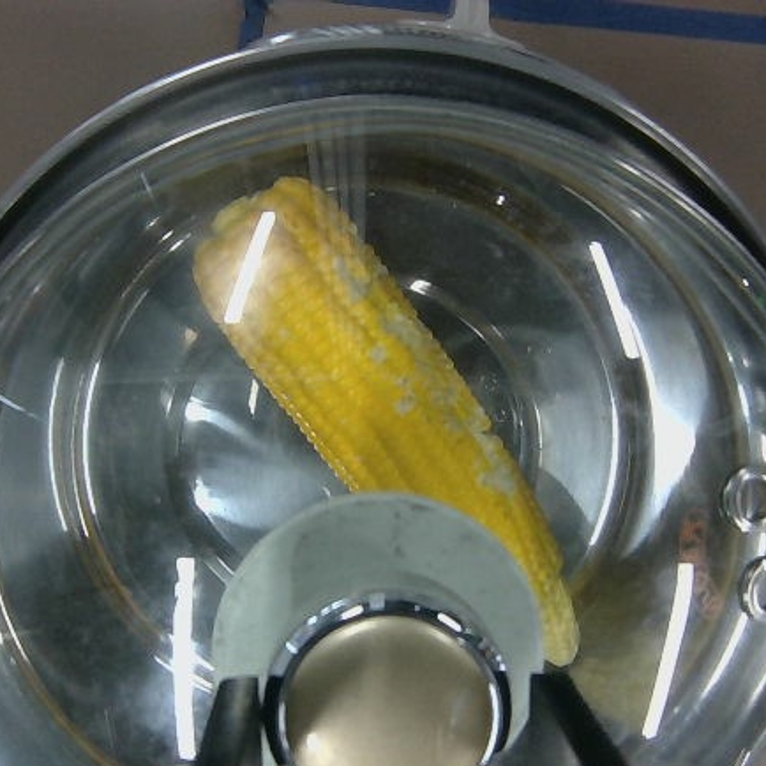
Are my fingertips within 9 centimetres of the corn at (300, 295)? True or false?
false
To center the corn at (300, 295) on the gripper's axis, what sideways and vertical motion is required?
left 2.1 centimetres / up 8.5 centimetres
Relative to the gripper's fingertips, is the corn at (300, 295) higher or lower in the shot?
higher
